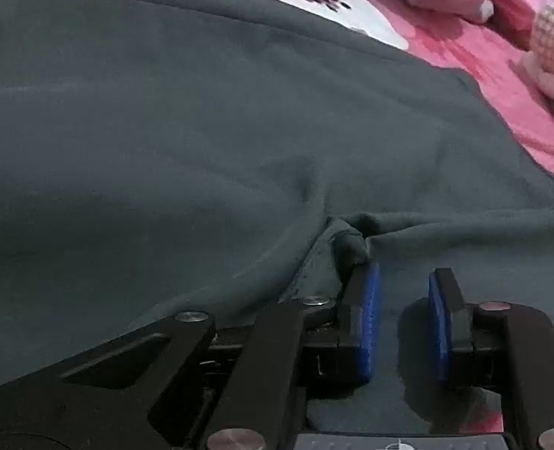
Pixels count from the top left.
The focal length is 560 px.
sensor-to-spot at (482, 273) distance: 7 inches.
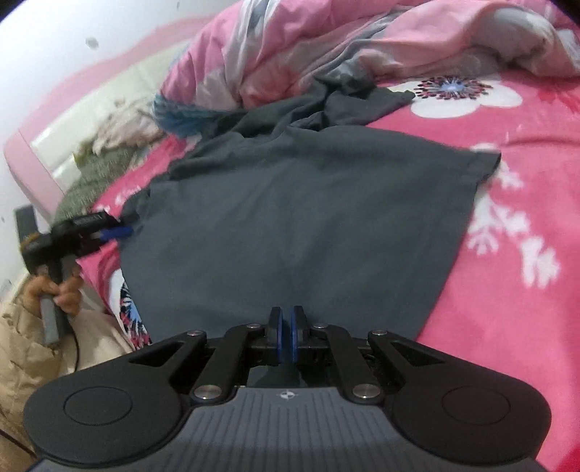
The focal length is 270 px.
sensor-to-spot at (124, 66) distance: 36 inches.
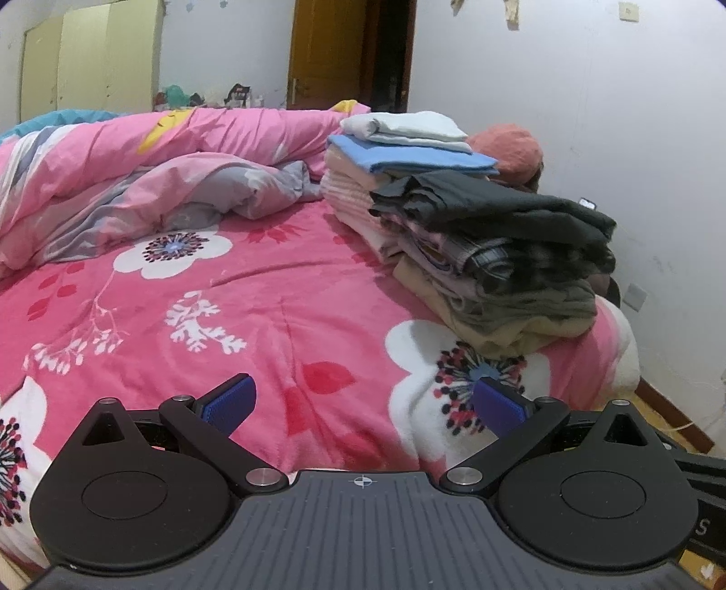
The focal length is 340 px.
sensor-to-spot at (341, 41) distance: 83 inches.
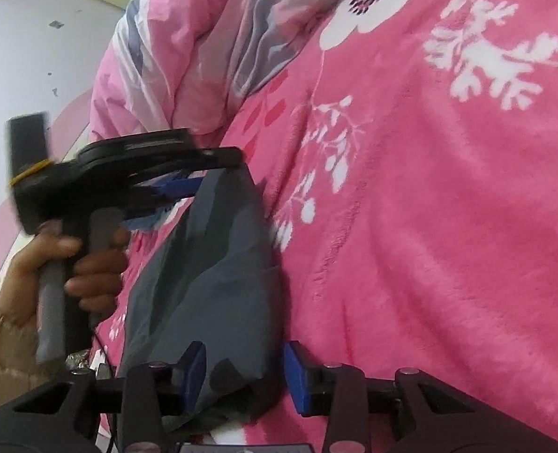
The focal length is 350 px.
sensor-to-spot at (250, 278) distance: 7 inches.
